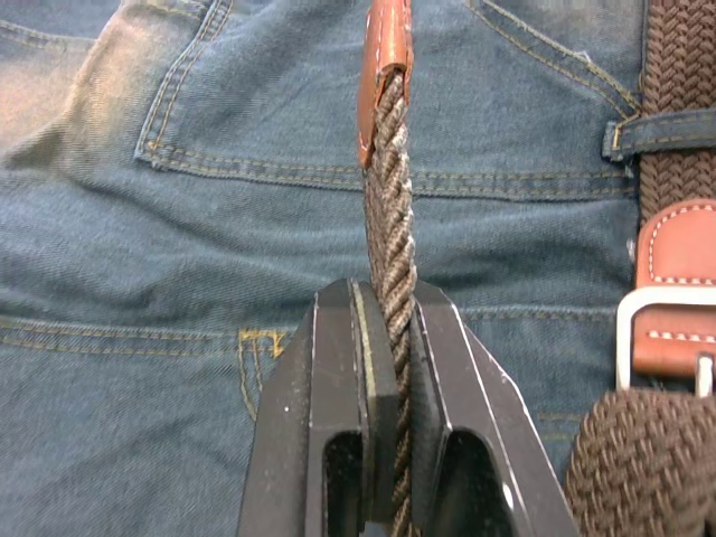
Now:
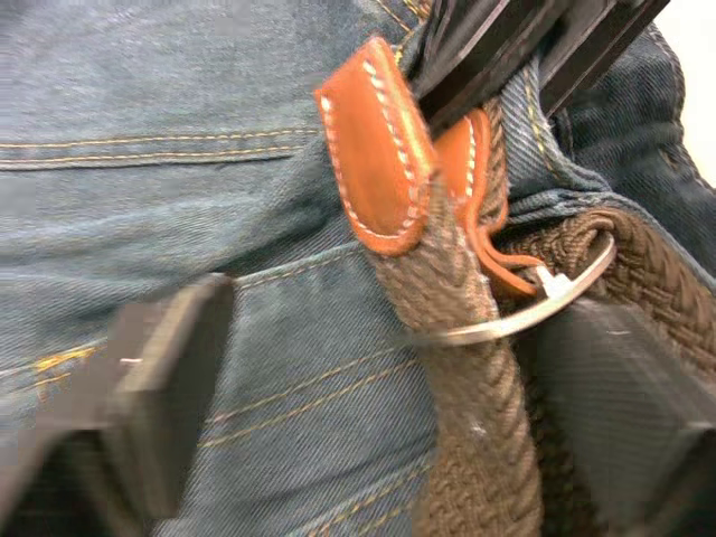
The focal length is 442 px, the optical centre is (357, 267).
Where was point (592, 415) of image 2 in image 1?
out of view
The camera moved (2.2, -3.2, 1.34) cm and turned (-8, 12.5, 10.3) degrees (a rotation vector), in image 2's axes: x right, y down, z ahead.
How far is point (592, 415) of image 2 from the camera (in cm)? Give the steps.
Match in image 1: out of view, so can't triangulate
Depth by eye ≈ 7.1 cm
